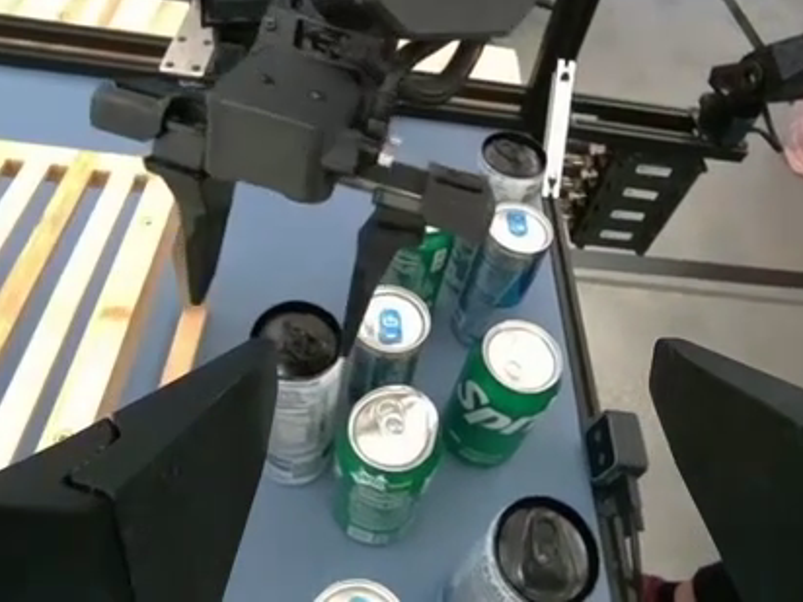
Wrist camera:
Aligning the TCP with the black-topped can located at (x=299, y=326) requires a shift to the left.
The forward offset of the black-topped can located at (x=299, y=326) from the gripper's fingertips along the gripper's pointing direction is 24 cm.
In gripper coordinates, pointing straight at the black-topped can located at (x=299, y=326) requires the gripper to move down.
